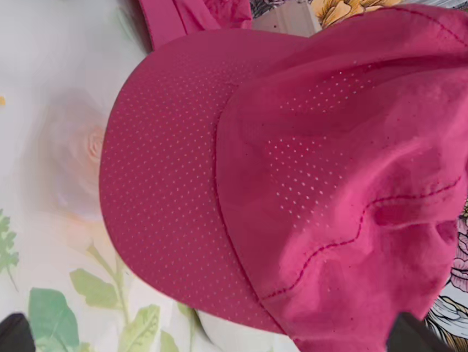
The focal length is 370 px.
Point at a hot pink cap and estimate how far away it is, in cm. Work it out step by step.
Location: (293, 159)
Opposite edges: (204, 310), (398, 7)
Size in pixels = √((398 - 204)² + (310 - 7)²) = 360 px
Real size ≈ 16.2 cm
Depth = focal length × real size / size in pixels = 370 × 16.2 / 360 = 16.6 cm
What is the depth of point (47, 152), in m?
0.261
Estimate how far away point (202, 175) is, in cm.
17.3
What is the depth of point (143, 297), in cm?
29.7
